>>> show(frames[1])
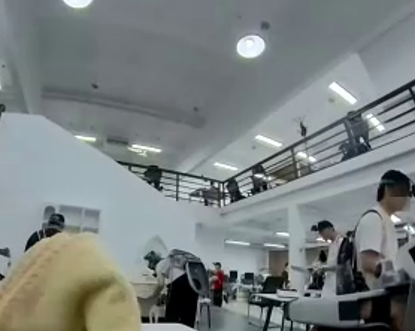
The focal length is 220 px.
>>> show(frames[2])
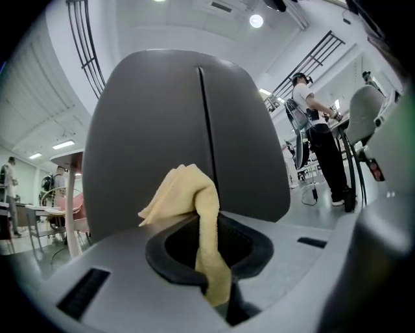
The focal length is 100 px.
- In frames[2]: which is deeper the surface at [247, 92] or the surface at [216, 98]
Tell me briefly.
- The surface at [247, 92] is further.
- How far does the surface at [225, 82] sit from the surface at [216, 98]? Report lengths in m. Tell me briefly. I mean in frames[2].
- I'd say 0.06 meters.
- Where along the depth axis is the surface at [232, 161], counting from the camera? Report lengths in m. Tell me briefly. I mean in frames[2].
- Around 0.16 meters.
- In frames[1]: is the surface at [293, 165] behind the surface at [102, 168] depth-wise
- Yes.
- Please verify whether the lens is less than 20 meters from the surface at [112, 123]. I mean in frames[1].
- Yes.
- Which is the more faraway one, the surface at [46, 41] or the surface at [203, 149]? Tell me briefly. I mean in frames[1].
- The surface at [203, 149] sits farther back.
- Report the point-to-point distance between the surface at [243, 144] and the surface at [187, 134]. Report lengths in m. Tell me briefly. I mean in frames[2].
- It's about 0.10 meters.
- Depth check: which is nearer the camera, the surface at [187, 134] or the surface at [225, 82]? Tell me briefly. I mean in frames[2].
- Pretty sure it's the surface at [187, 134].
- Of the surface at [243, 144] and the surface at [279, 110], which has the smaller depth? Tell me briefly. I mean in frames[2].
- The closer one is the surface at [243, 144].
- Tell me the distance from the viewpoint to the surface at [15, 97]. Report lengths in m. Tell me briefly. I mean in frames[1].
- I'd estimate 4.57 meters.
